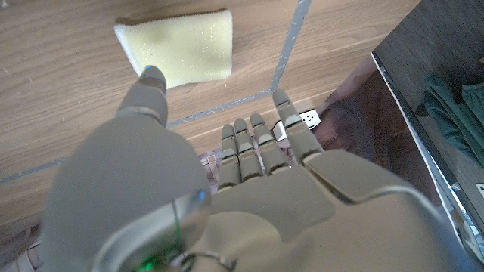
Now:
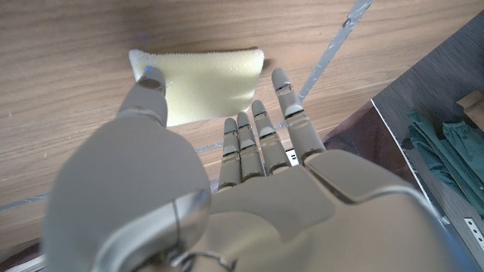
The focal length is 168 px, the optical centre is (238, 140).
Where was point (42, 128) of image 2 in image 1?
[57, 92]
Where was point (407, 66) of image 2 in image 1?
[397, 19]
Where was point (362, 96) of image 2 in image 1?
[353, 55]
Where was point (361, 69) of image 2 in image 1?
[343, 25]
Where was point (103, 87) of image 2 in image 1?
[98, 53]
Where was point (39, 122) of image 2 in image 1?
[53, 87]
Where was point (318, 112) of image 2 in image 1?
[308, 74]
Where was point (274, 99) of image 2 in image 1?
[256, 61]
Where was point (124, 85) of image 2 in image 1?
[114, 51]
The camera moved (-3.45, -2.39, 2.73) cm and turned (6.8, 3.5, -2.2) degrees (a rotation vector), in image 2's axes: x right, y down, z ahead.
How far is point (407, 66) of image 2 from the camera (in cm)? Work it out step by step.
Same point in image 1: (397, 19)
Lens distortion: small, but non-square pixels can throw off triangulation
Estimated depth ≈ 28.1 cm
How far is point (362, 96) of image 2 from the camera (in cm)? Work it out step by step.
Same point in image 1: (353, 55)
Lens distortion: small, but non-square pixels can throw off triangulation
Estimated depth ≈ 33.0 cm
